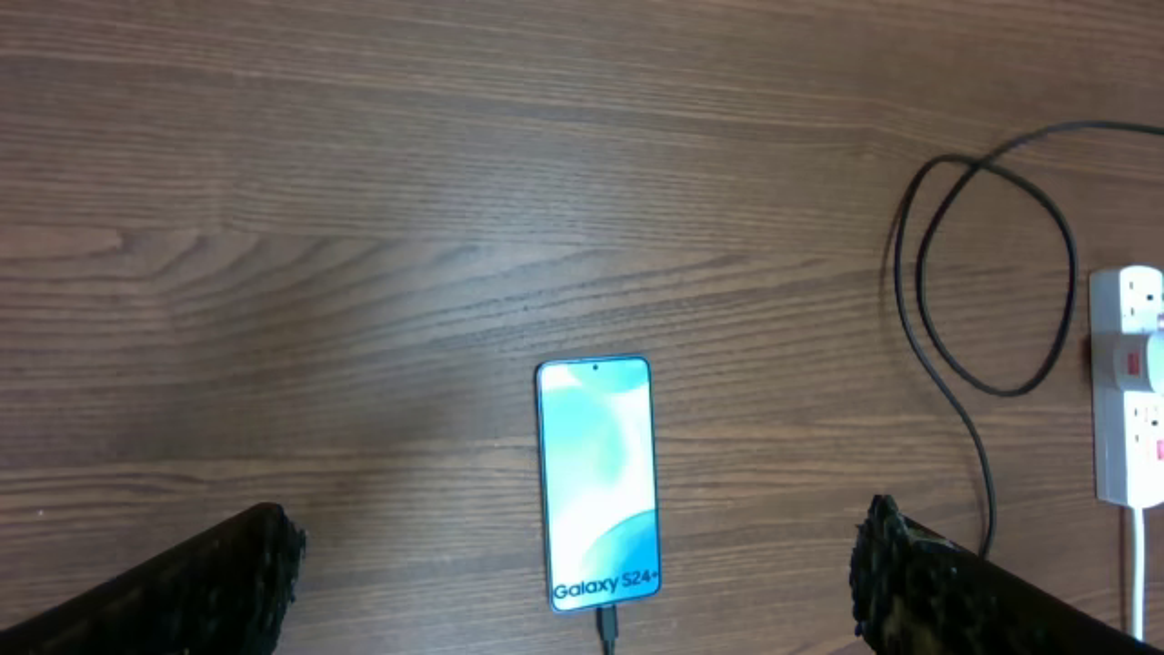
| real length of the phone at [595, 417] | 157 millimeters |
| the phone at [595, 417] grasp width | 74 millimeters |
